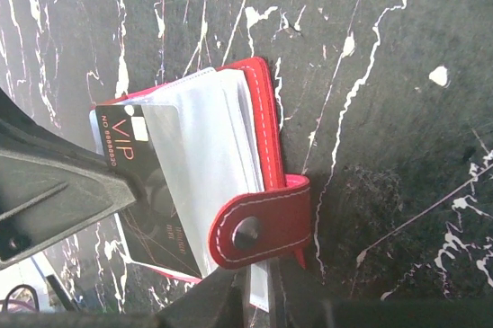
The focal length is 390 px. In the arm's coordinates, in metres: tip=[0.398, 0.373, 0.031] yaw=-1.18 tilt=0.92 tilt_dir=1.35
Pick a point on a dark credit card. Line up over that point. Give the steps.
Dark credit card: at (151, 219)
Going straight down, the gripper lands at: (278, 237)
Error right in the image ≈ -0.073 m
Error up in the image ≈ -0.013 m (measured parallel to the ground, though from here the point appears above the landing spot)
Image right, in the arm's axes = (cos(yaw), sin(yaw)) = (cos(-1.18), sin(-1.18)) = (0.381, -0.925)
Image up, in the arm's axes = (-sin(yaw), cos(yaw)) = (0.925, 0.381)
Move = error right * image right + error up * image up = -0.073 * (0.381, -0.925) + (-0.013) * (0.925, 0.381) = (-0.040, 0.063) m
Goal = tip + move = (0.398, 0.373) + (-0.040, 0.063) = (0.358, 0.436) m
Length of the move = sqrt((-0.040)^2 + 0.063^2) = 0.075 m
Lined up before moving (within 0.02 m)? 0.075 >= 0.02, so no
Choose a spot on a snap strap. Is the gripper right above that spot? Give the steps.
Snap strap: at (260, 232)
Going straight down, the gripper lands at: (278, 237)
Error right in the image ≈ 0.023 m (measured parallel to the ground, though from here the point appears left of the landing spot)
Error up in the image ≈ 0.023 m
Image right, in the arm's axes = (cos(yaw), sin(yaw)) = (cos(-1.18), sin(-1.18)) = (0.381, -0.925)
Image up, in the arm's axes = (-sin(yaw), cos(yaw)) = (0.925, 0.381)
Move = error right * image right + error up * image up = 0.023 * (0.381, -0.925) + 0.023 * (0.925, 0.381) = (0.030, -0.013) m
Goal = tip + move = (0.398, 0.373) + (0.030, -0.013) = (0.428, 0.360) m
Length of the move = sqrt(0.030^2 + (-0.013)^2) = 0.033 m
Lined up (within 0.02 m)? 0.033 >= 0.02, so no
